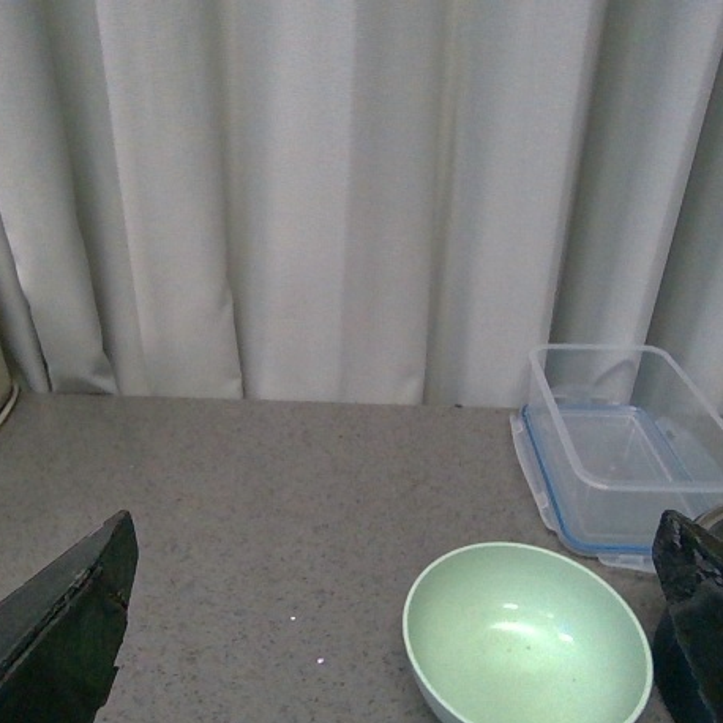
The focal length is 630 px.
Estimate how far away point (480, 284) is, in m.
0.598
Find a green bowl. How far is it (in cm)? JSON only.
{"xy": [529, 654], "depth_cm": 40.0}
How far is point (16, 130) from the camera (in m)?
0.529
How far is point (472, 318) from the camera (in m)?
0.617
